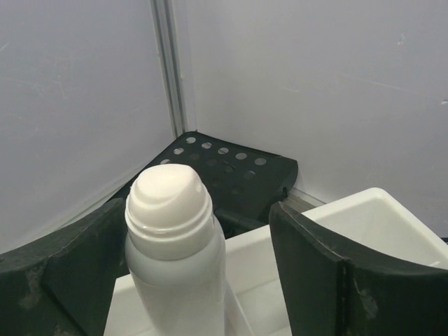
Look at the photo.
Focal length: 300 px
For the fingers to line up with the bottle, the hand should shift 0.7 cm left.
